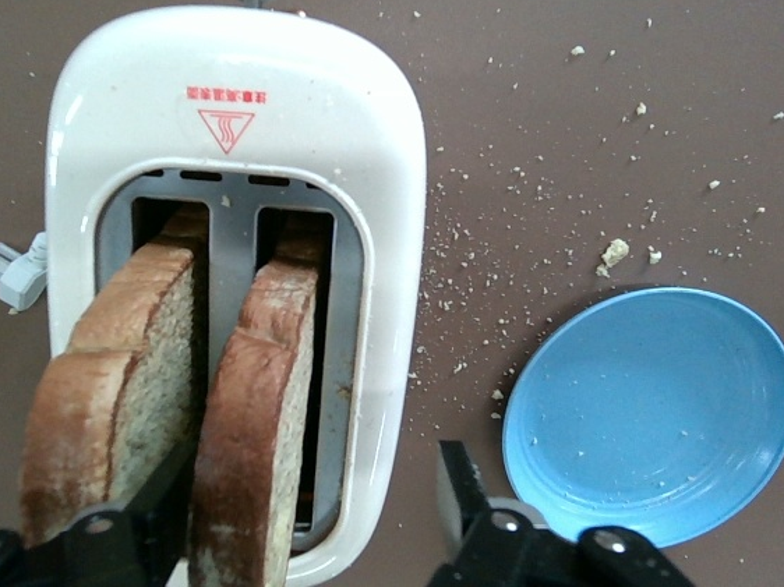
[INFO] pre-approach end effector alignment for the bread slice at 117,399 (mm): left by 45 / up by 32
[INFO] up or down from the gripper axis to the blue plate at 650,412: down
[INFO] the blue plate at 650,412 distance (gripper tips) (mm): 307
